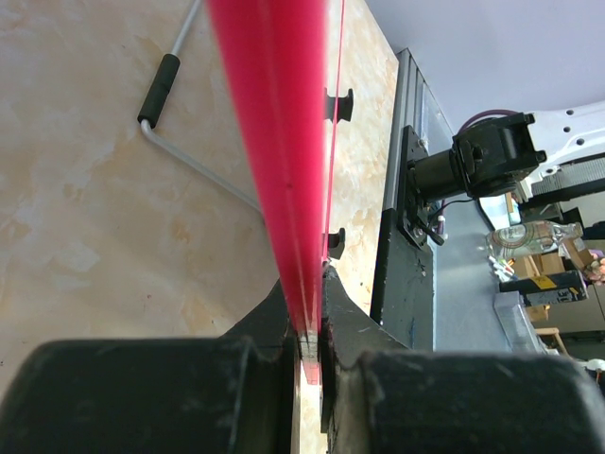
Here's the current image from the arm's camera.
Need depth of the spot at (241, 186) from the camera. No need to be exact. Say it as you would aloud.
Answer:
two hundred fifty-nine millimetres
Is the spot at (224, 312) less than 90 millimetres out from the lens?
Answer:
no
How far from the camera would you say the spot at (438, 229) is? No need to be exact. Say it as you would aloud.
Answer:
five hundred forty-four millimetres
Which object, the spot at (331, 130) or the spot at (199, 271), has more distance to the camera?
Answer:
the spot at (331, 130)
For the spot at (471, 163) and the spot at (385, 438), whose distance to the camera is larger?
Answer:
the spot at (471, 163)
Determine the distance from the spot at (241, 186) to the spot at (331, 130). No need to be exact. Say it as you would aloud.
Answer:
one hundred fifty-nine millimetres
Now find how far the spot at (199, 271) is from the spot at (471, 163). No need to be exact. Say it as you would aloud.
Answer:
three hundred forty-six millimetres
